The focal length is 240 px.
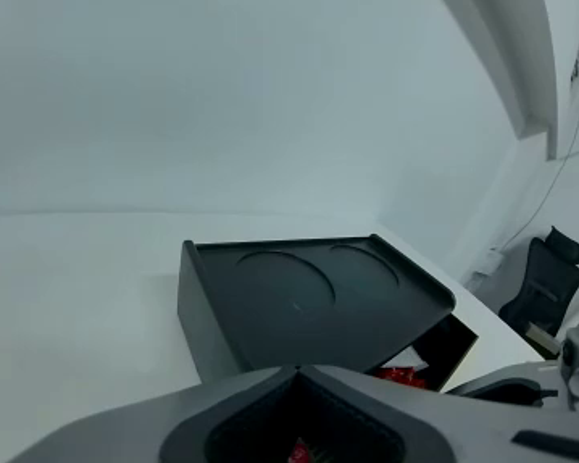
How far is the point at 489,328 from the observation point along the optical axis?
0.344 m

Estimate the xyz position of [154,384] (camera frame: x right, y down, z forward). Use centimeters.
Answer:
(-10.0, 11.1, 14.6)

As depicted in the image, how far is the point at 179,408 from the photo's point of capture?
0.060 meters

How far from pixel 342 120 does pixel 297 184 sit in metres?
0.150

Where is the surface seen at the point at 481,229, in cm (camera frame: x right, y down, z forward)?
(115.8, -2.7, 124.5)

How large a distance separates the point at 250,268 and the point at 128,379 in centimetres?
12.7

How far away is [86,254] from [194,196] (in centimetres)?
18.3

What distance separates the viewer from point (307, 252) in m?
0.240

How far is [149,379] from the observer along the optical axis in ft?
0.483

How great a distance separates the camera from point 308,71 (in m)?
0.353

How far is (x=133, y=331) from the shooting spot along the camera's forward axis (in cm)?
17.6

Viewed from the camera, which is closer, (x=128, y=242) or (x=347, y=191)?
(x=128, y=242)

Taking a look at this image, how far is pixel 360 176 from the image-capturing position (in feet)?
1.772

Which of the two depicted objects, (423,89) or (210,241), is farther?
(423,89)

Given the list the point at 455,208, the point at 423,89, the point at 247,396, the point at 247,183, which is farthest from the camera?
the point at 455,208

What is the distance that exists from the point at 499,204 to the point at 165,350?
1.744 metres

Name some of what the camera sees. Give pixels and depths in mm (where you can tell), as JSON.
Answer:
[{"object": "red packet", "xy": [400, 375]}, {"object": "box", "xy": [312, 299], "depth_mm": 181}]

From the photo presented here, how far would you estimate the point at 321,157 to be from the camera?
0.459m
